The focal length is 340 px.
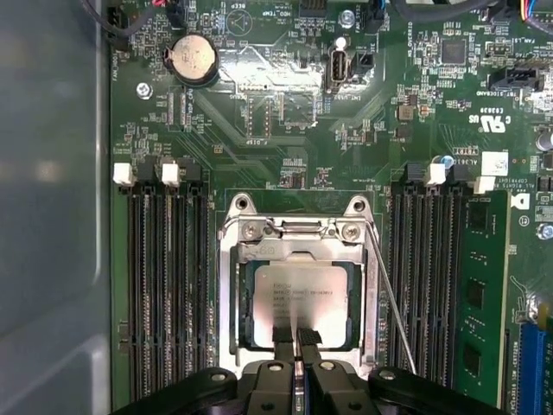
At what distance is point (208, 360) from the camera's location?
0.166 meters

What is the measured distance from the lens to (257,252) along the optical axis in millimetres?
159

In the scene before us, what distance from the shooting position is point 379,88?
0.537 feet

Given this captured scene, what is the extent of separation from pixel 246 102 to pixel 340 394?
0.419ft

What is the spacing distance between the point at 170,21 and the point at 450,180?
0.145 m

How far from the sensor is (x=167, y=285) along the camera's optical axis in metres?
0.164

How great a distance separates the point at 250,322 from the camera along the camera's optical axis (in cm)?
16.2

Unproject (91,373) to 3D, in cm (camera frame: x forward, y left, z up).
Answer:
(15.9, 8.7, -7.6)

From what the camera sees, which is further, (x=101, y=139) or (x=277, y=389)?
(x=101, y=139)

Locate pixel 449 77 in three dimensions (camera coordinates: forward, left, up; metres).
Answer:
(0.164, -0.084, 0.065)

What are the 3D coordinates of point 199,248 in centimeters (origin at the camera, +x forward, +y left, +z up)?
(16.3, 3.7, -1.8)

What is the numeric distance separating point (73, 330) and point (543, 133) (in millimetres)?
233

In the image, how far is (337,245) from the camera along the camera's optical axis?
160 mm

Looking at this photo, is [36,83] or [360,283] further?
[360,283]

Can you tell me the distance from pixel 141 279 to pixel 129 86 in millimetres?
92

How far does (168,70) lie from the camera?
0.524ft

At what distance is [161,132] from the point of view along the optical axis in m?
0.163

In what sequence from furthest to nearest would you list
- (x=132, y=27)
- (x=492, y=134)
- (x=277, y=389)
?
(x=492, y=134), (x=132, y=27), (x=277, y=389)

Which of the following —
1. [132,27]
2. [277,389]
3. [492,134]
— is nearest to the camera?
[277,389]

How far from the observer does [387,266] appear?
166mm

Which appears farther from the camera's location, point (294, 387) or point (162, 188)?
point (162, 188)

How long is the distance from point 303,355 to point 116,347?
0.316 ft
